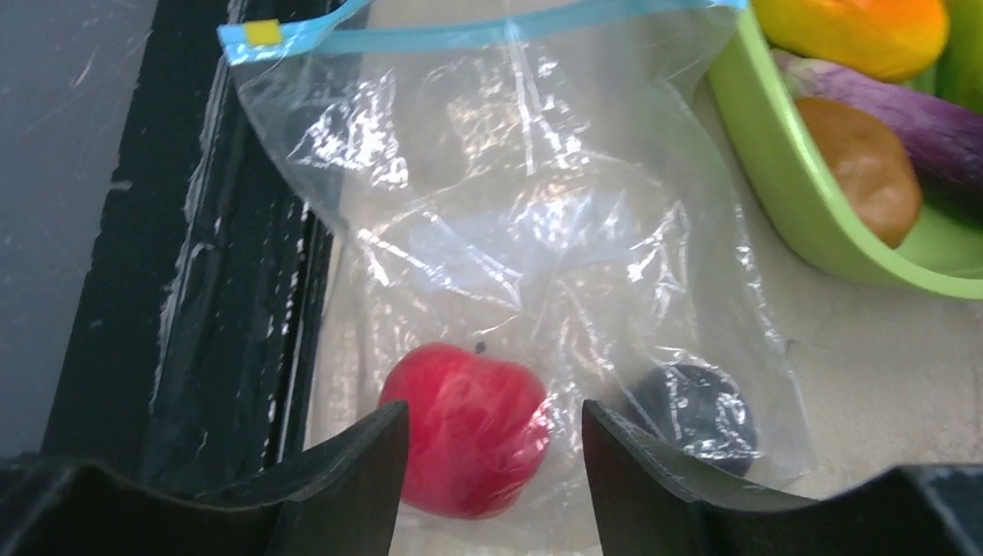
Q: The bag at [493, 147] stays put while the red apple is moved to it. Is that move closer to the camera or farther from the camera?
A: farther
Q: Which way in the image, up or down, should the robot move the bag at [493, 147] to put it at the red apple?
A: down
